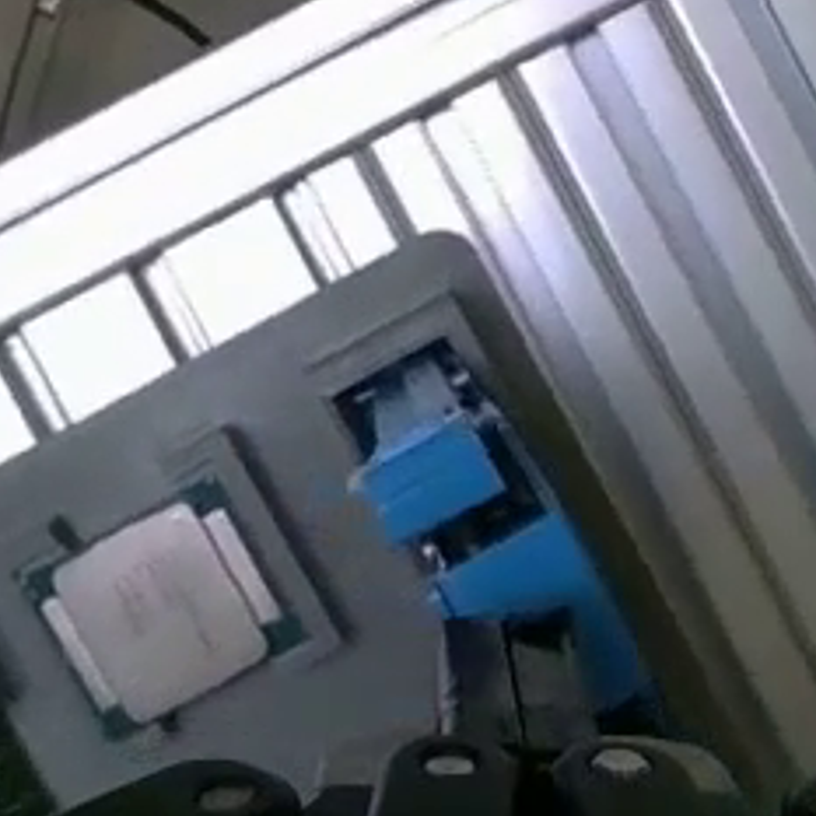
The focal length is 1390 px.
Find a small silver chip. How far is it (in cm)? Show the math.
Pixel: (155, 614)
Opposite edges: (72, 661), (251, 563)
Span in the image = √((251 - 72)² + (661 - 563)²) = 204 px
Physical span ≈ 4.7 cm
Distance from the camera = focal length · physical span / span in the image = 1390 · 4.7 / 204 = 32.0 cm
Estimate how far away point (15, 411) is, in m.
0.335
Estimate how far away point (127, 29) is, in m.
1.095
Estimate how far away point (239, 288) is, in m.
0.336
